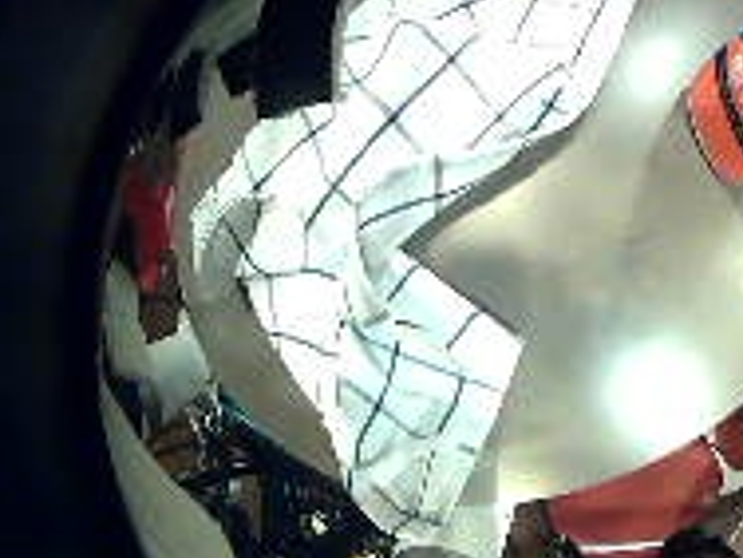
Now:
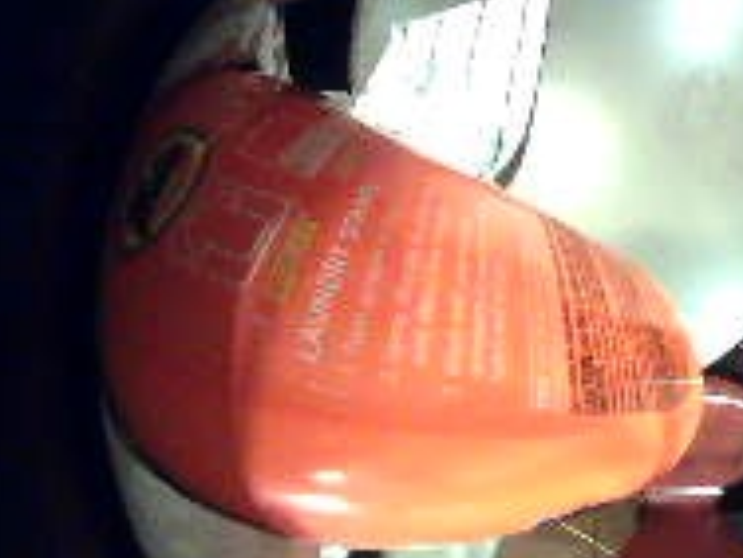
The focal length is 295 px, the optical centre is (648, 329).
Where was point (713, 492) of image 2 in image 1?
[653, 545]
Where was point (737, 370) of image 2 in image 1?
hidden
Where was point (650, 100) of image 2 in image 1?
hidden
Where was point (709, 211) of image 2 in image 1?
out of view
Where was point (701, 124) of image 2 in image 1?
out of view
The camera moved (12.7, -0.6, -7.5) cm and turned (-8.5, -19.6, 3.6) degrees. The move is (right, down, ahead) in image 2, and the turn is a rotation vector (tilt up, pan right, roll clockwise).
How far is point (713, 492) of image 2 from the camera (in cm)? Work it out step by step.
Same point in image 1: (653, 545)
Lens distortion: too large to triangulate
Estimated depth: about 96.2 cm
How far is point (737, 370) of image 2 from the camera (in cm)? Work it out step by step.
Same point in image 1: hidden, so can't triangulate
Estimated depth: about 113.6 cm
